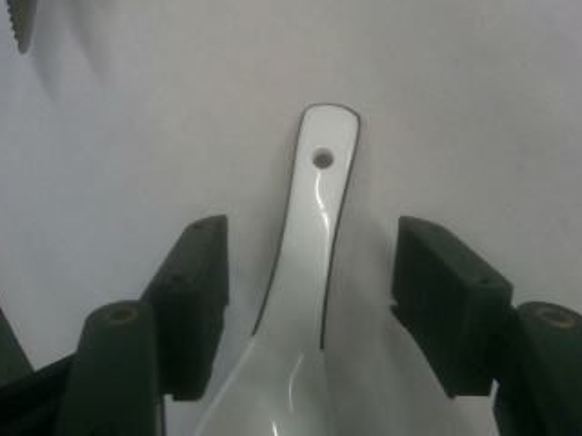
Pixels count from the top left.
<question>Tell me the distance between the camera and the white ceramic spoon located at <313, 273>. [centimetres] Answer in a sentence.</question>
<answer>The estimated depth of the white ceramic spoon located at <313, 273> from the camera is 9 cm.</answer>
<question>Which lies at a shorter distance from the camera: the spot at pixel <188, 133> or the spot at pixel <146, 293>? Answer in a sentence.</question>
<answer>Checking the spot at pixel <188, 133> against the spot at pixel <146, 293>, the one with less depth is the spot at pixel <146, 293>.</answer>
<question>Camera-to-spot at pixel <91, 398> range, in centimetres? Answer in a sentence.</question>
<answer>Relative to the camera, the spot at pixel <91, 398> sits at a depth of 5 cm.</answer>
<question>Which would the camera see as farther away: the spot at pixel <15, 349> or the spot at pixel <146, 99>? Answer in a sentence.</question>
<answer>Checking the spot at pixel <15, 349> against the spot at pixel <146, 99>, the farther from the camera turns out to be the spot at pixel <15, 349>.</answer>
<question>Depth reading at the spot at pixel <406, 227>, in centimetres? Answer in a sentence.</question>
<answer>In this image, the depth of the spot at pixel <406, 227> is roughly 9 cm.</answer>
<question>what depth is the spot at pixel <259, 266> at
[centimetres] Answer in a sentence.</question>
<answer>The camera depth at the spot at pixel <259, 266> is 12 cm.</answer>
